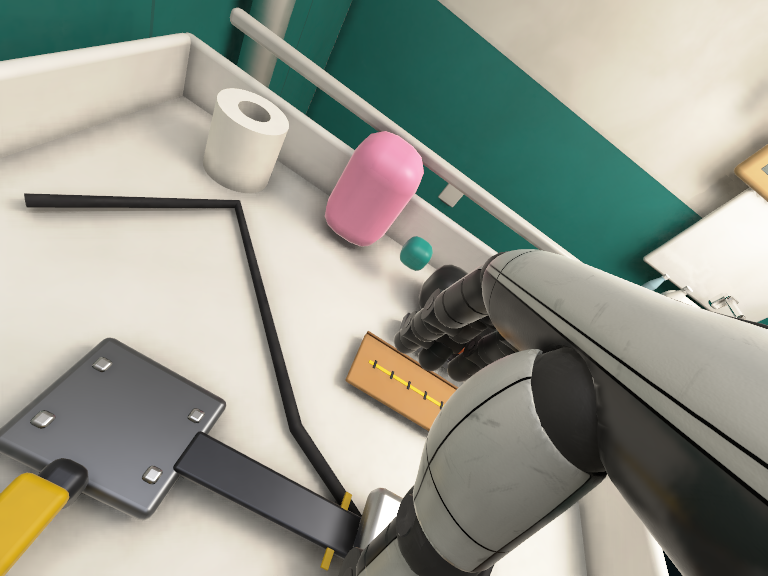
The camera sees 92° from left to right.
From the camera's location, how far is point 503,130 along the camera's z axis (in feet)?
5.540

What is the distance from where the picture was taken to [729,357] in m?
0.070

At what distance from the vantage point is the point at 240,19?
1.951ft

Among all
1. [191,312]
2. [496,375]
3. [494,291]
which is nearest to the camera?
[496,375]

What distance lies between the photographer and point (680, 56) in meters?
1.377

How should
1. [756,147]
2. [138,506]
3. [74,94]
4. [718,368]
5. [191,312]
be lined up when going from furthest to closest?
[756,147] → [74,94] → [191,312] → [138,506] → [718,368]

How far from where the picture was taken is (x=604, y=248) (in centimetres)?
190.2

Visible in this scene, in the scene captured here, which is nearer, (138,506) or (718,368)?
(718,368)

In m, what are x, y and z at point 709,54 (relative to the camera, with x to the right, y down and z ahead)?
(1.187, -0.852, 1.353)

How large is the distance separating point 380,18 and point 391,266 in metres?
1.365

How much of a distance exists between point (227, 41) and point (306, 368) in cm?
89.6

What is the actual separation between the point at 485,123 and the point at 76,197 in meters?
1.627

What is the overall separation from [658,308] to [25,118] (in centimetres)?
66.1

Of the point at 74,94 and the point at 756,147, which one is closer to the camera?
the point at 74,94

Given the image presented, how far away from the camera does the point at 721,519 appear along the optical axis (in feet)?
0.197

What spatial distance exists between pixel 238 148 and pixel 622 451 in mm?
615

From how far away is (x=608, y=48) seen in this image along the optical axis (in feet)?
4.654

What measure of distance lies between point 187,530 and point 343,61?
6.049 feet

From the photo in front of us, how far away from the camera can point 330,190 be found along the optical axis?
747 mm

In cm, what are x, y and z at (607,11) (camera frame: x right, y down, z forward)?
(81.7, -101.1, 135.5)

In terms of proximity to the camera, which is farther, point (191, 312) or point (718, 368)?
point (191, 312)

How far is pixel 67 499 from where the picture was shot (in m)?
0.257

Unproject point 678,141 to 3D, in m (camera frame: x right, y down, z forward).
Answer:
(1.224, -0.609, 1.541)
